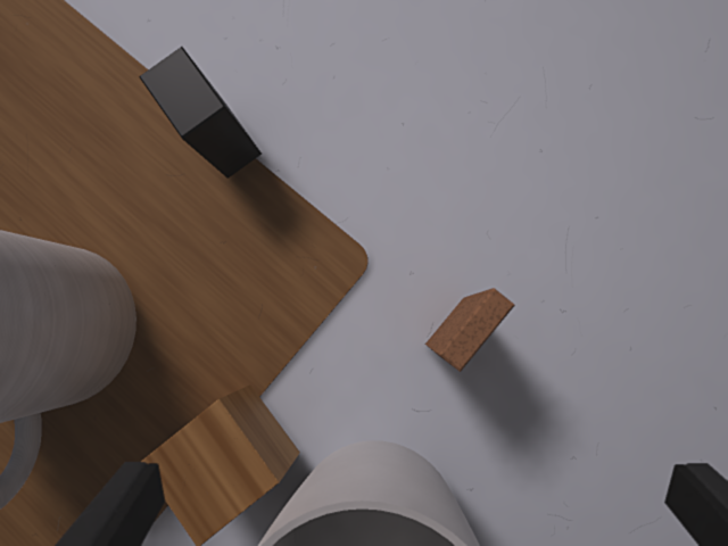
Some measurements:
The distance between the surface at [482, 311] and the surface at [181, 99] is 14.5 centimeters.
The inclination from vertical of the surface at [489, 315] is 90°.
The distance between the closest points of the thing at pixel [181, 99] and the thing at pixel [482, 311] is 12.6 centimeters.
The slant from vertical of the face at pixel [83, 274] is 0°.
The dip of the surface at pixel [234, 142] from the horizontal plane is 90°.
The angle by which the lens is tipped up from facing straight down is 7°.
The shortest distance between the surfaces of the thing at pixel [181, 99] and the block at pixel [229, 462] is 10.5 centimeters.
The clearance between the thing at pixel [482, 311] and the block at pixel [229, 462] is 7.9 centimeters.
